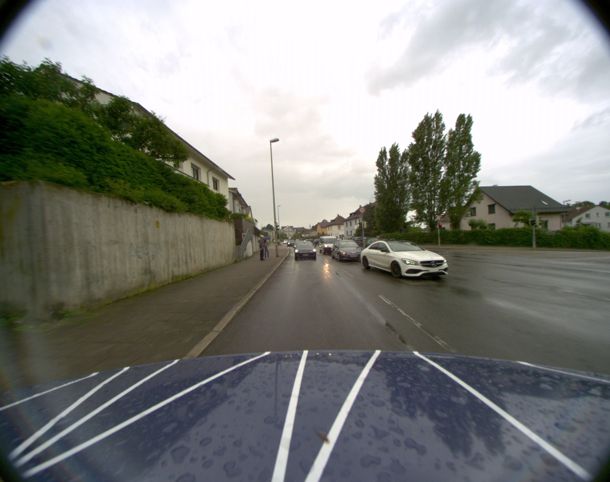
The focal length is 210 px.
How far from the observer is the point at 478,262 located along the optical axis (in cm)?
1258

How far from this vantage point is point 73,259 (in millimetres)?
4449

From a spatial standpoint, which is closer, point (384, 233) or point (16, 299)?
point (16, 299)

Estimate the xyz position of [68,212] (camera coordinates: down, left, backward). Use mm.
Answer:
(-638, 4927, -4432)

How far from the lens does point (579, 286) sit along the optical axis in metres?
6.49

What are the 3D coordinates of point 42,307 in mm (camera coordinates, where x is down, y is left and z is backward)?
(1183, 4864, -3957)

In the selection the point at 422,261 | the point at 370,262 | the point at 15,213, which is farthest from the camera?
the point at 370,262

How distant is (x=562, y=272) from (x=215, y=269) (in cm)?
1546

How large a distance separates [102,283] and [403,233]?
32049 mm

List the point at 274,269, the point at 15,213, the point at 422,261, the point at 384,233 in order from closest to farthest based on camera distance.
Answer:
the point at 15,213 → the point at 422,261 → the point at 274,269 → the point at 384,233

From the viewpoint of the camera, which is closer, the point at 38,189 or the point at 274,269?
the point at 38,189

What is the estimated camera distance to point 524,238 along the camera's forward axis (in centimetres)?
2243

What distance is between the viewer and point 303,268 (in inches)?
487

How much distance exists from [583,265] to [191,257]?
1812cm

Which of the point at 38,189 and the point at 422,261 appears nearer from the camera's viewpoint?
the point at 38,189

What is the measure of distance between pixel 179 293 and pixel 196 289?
631 millimetres

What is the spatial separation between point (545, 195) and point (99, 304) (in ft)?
164

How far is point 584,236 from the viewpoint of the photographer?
71.5ft

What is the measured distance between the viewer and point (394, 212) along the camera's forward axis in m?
32.7

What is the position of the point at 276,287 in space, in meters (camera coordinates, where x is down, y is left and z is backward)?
(1.57, 1.04, -7.57)

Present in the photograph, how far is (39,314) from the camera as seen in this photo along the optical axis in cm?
395

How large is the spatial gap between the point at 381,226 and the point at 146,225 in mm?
33132

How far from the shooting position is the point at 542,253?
52.8ft
